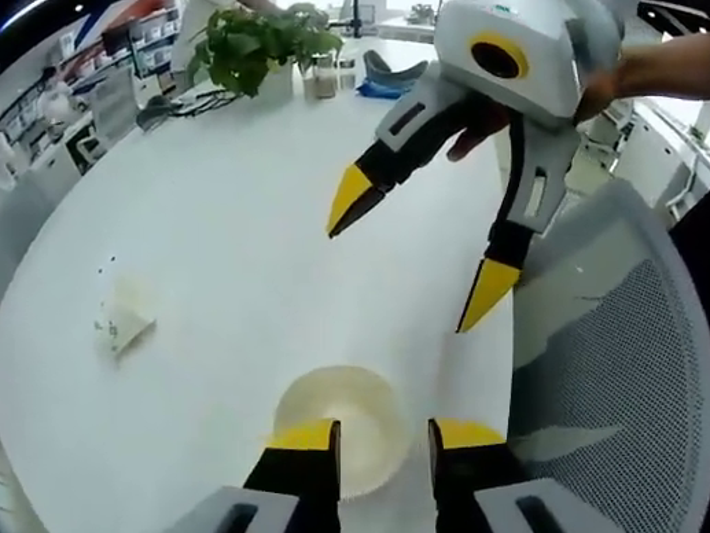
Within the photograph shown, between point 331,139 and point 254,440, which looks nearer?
point 254,440

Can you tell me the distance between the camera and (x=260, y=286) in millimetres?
327

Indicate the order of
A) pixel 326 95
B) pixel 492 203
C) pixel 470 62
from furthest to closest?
pixel 326 95, pixel 492 203, pixel 470 62

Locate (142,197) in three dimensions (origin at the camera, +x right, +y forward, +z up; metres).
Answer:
(-0.441, 0.471, 0.150)

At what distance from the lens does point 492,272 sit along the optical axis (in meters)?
0.141

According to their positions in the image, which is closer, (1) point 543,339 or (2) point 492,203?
(1) point 543,339

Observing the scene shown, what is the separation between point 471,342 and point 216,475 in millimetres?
292

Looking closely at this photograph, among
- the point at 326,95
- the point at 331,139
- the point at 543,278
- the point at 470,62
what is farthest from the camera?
the point at 326,95

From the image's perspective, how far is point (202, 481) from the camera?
0.193 metres

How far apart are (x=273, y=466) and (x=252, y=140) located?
61.3 centimetres

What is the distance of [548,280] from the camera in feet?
1.087

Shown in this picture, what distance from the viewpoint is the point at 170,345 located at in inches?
11.08

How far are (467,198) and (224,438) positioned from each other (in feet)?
1.456

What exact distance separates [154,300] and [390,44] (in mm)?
1665

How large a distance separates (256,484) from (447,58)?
19.3 cm

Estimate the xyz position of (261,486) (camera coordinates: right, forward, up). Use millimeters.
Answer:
(-29, 64, -63)

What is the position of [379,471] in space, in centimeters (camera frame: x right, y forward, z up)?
(1.1, 12.5, -10.7)

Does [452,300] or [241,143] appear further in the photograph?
[241,143]

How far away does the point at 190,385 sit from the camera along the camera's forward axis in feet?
0.834

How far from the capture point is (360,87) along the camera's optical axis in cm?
67.2

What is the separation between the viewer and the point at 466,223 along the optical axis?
15.01 inches

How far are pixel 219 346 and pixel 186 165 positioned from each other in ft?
1.446

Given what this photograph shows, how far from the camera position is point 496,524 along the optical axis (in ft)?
0.126
